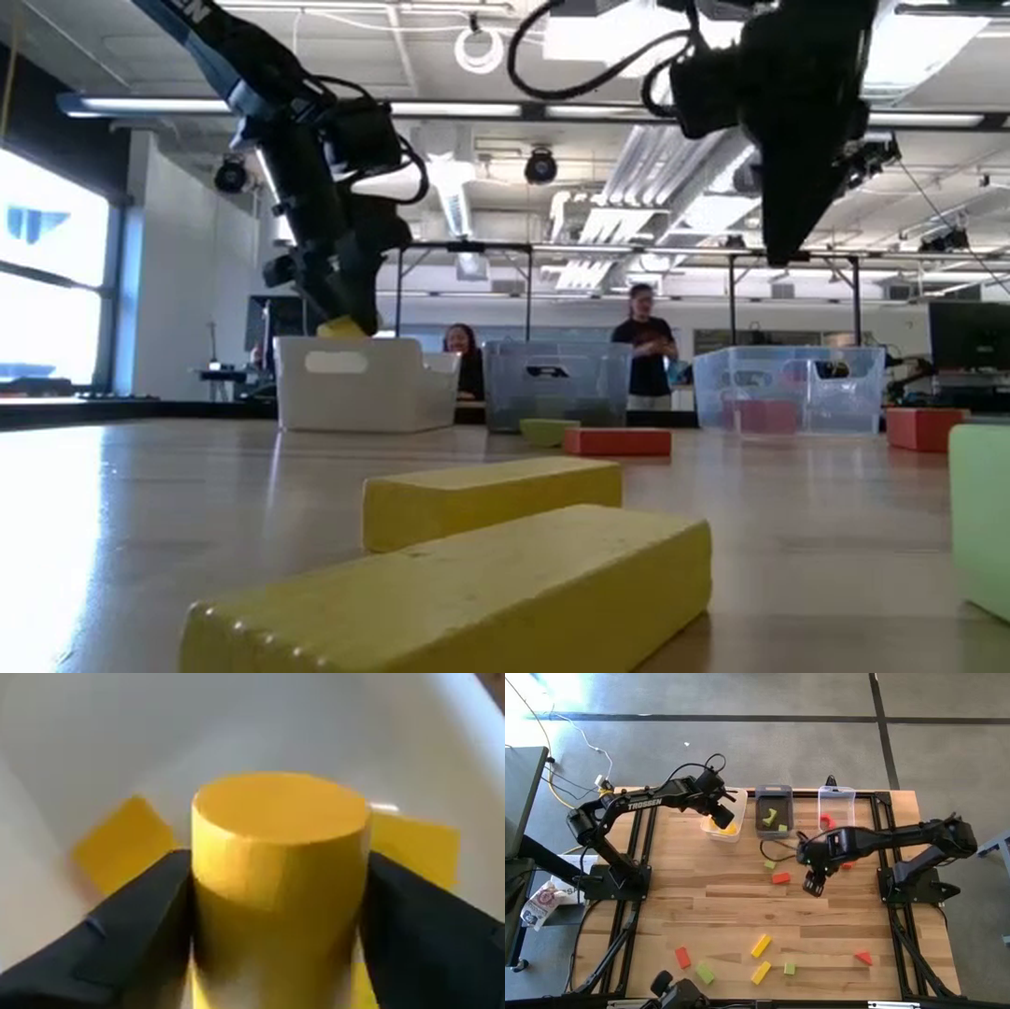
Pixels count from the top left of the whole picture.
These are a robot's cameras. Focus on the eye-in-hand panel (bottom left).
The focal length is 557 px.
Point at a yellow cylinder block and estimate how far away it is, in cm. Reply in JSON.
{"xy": [279, 872], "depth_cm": 8.1}
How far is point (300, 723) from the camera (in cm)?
20.4
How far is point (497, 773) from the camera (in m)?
0.162
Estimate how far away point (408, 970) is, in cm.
8.2
